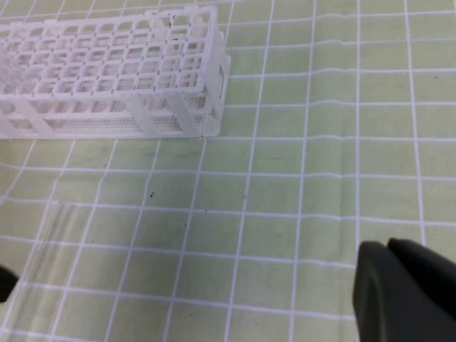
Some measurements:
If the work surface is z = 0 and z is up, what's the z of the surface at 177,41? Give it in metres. Its height is 0.064 metres.
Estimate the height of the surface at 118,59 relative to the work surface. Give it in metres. It's 0.061 metres up.
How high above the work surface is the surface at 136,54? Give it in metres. It's 0.061 metres up.
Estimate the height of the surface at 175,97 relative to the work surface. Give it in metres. Its height is 0.061 metres.
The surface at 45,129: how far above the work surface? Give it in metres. Its height is 0.015 metres.
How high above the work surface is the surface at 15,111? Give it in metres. It's 0.037 metres up.
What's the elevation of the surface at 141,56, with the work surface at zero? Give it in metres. Its height is 0.062 metres.
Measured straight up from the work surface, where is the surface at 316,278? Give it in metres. Its height is 0.000 metres.
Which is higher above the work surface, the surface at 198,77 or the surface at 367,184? The surface at 198,77 is higher.
